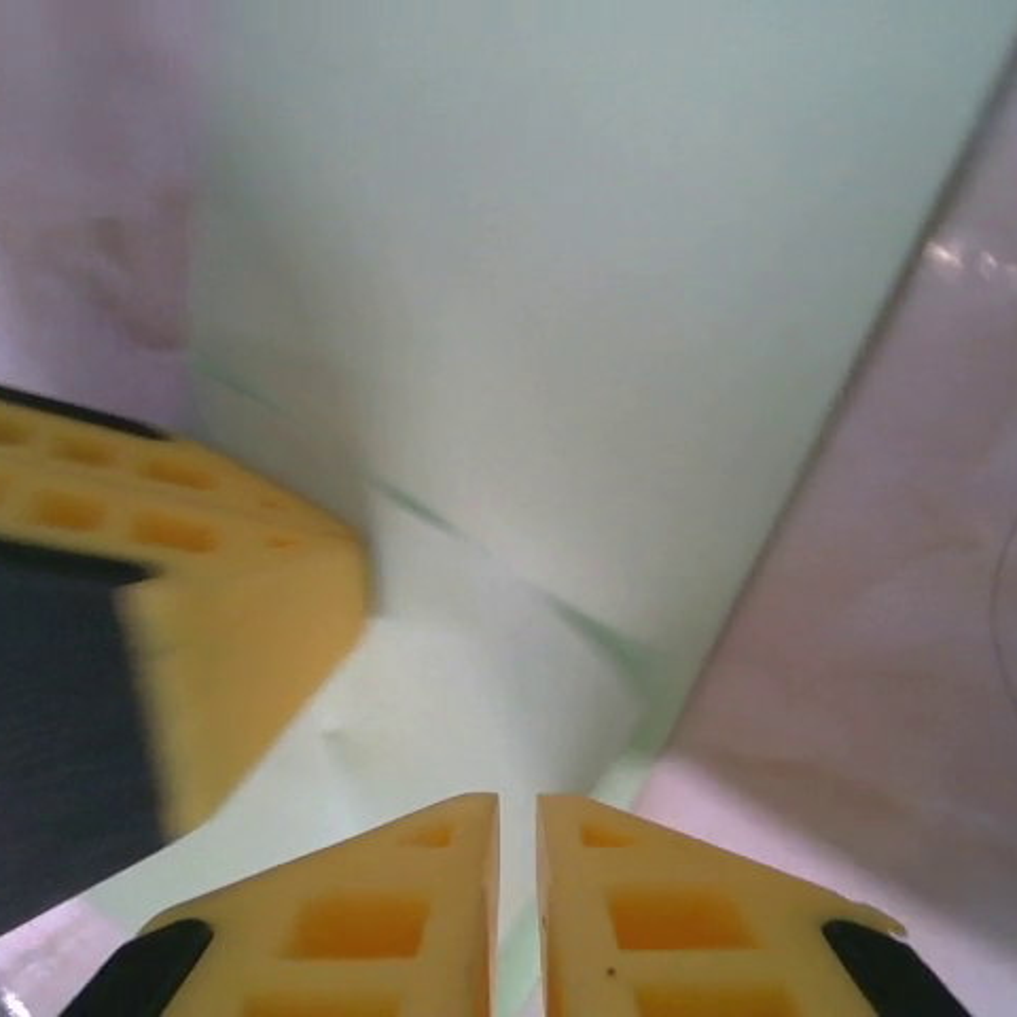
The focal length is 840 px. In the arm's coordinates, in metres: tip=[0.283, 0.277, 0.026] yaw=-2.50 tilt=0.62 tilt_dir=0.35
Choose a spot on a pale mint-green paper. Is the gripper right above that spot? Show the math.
Pale mint-green paper: pixel (549, 263)
Where the gripper would land: (597, 759)
Error right in the image ≈ -0.006 m
Error up in the image ≈ 0.062 m
Image right, in the arm's axes = (cos(yaw), sin(yaw)) = (cos(-2.50), sin(-2.50)) = (-0.801, -0.598)
Image up, in the arm's axes = (-sin(yaw), cos(yaw)) = (0.598, -0.801)
Move = error right × image right + error up × image up = -0.006 × (-0.801, -0.598) + 0.062 × (0.598, -0.801) = (0.042, -0.046) m
Target = tip + move = (0.283, 0.277) + (0.042, -0.046) = (0.325, 0.231) m
Distance to move = √(0.042² + (-0.046)²) = 0.062 m
Lined up (within 0.02 m)? 0.062 ≥ 0.02, so no
